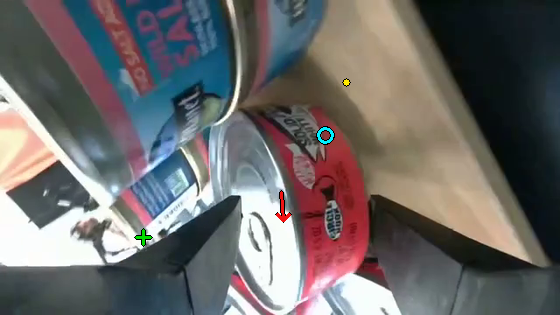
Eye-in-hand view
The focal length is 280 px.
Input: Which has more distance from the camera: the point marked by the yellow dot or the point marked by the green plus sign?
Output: the point marked by the green plus sign
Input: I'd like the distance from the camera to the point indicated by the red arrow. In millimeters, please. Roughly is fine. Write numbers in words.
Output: ninety-seven millimetres
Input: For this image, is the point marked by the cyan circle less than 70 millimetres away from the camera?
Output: no
